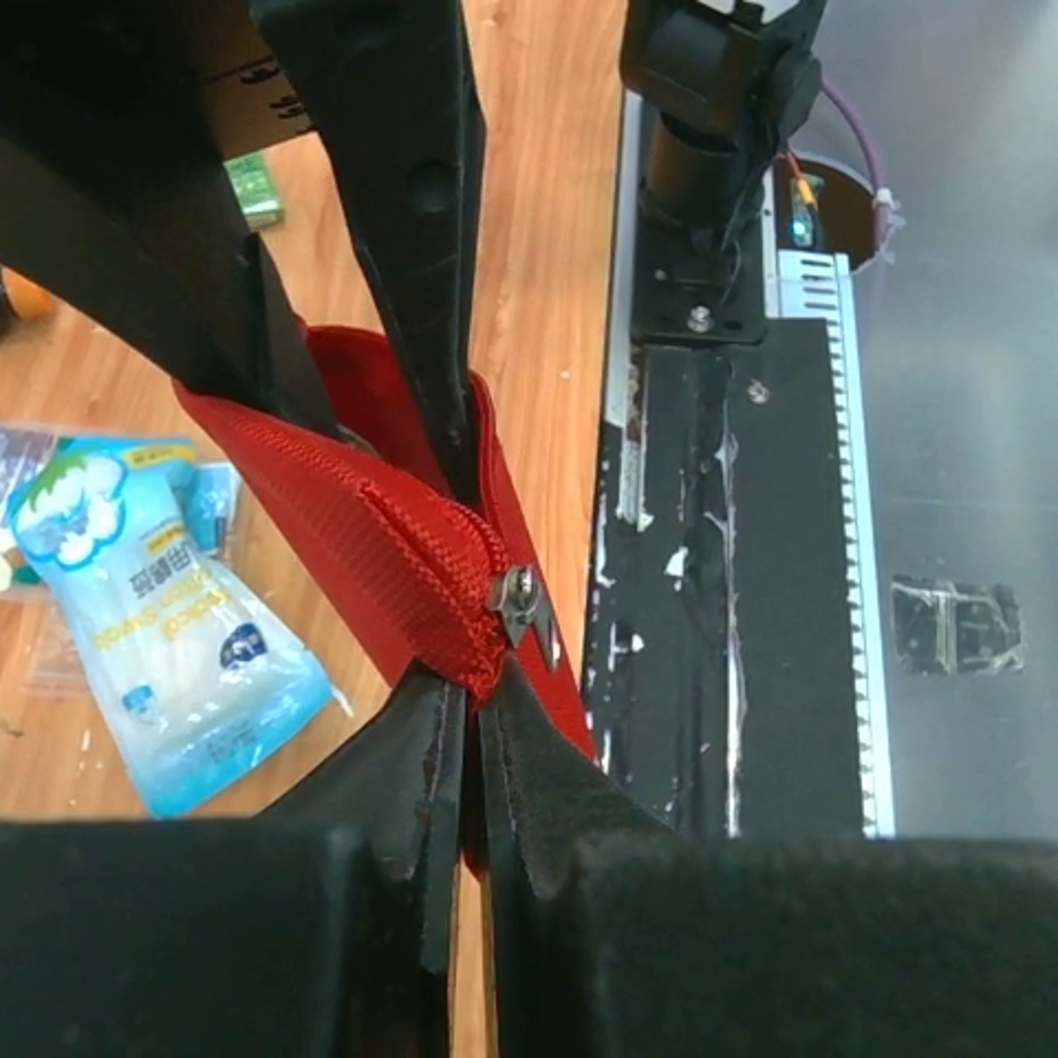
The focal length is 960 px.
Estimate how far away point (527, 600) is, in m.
0.118
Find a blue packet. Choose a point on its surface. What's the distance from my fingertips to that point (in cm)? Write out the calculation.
Where the fingertips would meet: pixel (468, 657), depth: about 14.9 cm
Blue packet: pixel (206, 682), depth: about 39.8 cm
Ahead = object depth - fingertip depth = 39.8 - 14.9 = 24.9 cm
Right of the fingertips: about -11.1 cm
Down from the fingertips: about 4.1 cm
Total distance = sqrt(ahead^2 + right^2 + down^2) = sqrt(24.9^2 + (-11.1)^2 + 4.1^2) = 27.6 cm
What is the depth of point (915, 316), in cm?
50.8
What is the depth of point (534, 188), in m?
0.556
